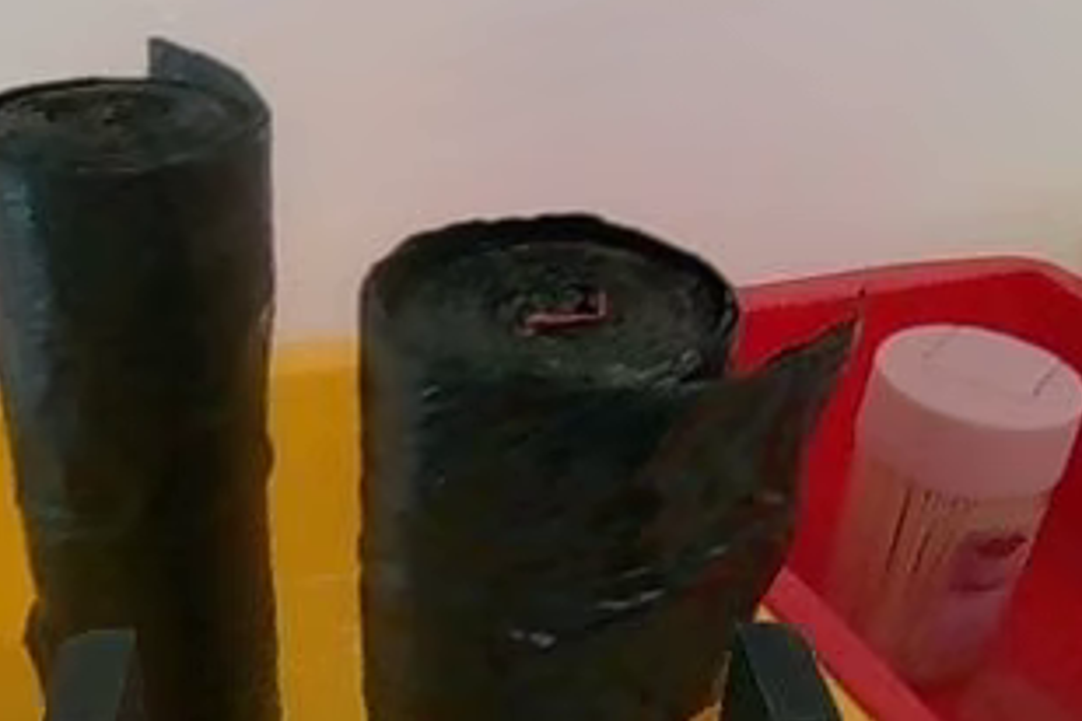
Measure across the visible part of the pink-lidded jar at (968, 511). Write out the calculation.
Physical size ≈ 4.5 cm
Edge pixels: (851, 472), (1034, 533)
Size in the image = sqrt((1034 - 851)^2 + (533 - 472)^2) = 193 px
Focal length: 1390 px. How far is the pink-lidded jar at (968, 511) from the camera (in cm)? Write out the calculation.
Distance from the camera = focal length * physical size / size in the image = 1390 * 4.5 / 193 = 32.4 cm
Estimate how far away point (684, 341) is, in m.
0.164
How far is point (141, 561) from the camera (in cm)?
24.1
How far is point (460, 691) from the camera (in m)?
0.180
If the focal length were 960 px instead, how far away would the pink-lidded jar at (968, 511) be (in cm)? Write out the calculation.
Distance from the camera = focal length * physical size / size in the image = 960 * 4.5 / 193 = 22.4 cm
